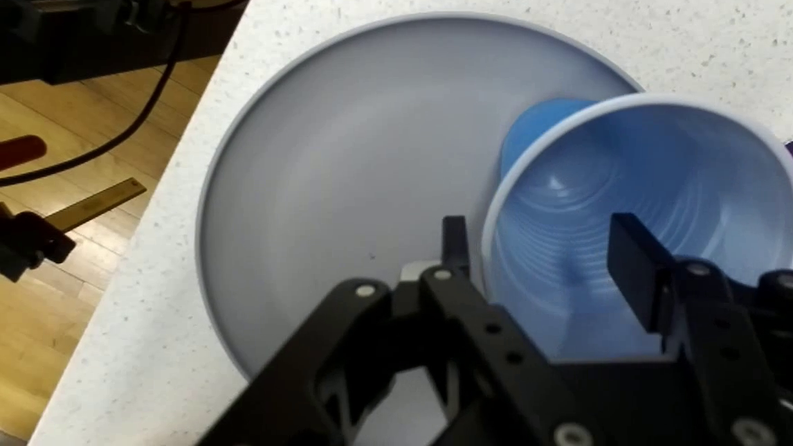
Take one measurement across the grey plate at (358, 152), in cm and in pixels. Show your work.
Physical size ≈ 22.7 cm
Opposite edges: (197, 248), (616, 67)
Size in pixels = √((616 - 197)² + (248 - 67)²) = 456 px
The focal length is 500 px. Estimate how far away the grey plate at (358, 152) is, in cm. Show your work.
Distance from the camera = focal length · physical size / size in pixels = 500 · 22.7 / 456 = 24.9 cm
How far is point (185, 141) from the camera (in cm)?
25.9
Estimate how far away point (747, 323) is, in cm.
9.4
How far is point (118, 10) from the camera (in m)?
0.277
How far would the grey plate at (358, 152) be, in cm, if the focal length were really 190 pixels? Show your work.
Distance from the camera = focal length · physical size / size in pixels = 190 · 22.7 / 456 = 9.5 cm
